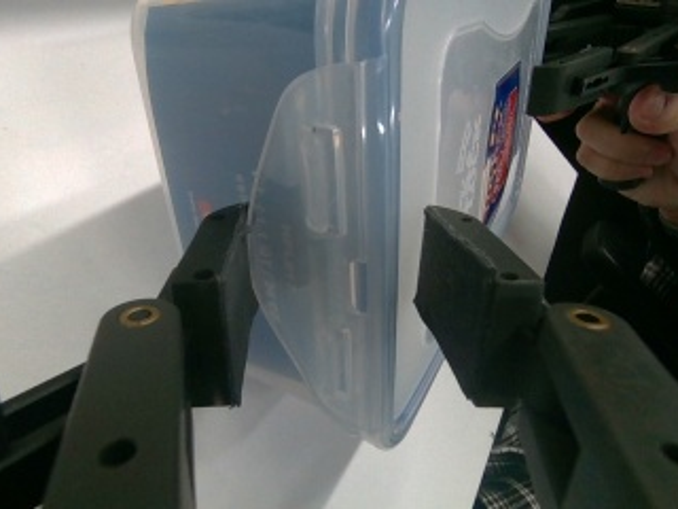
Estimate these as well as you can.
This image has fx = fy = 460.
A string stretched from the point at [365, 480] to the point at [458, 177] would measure 120 millimeters.
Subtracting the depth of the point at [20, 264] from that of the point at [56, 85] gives 32 millimeters.
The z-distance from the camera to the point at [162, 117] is 133 millimeters.
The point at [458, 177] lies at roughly 180 millimeters from the camera.
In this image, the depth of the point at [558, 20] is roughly 266 millimeters.
